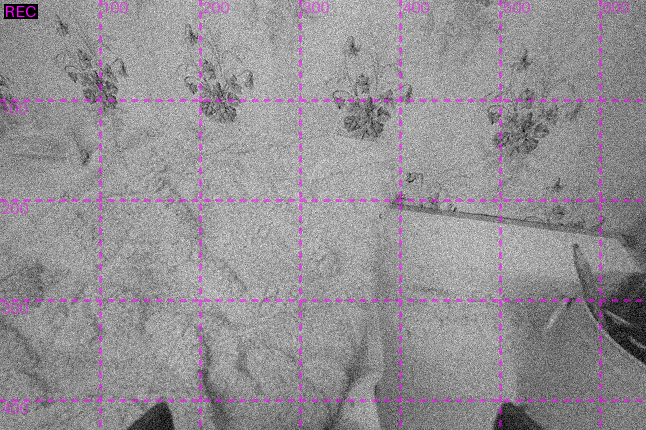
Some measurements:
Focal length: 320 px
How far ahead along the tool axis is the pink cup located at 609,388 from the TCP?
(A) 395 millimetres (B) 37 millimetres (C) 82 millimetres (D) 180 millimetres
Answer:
(C)
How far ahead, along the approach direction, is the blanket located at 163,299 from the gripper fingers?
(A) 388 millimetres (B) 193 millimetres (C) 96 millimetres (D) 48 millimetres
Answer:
(C)
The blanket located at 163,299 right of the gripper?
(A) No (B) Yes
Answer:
(A)
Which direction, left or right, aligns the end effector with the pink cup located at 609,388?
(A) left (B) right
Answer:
(B)
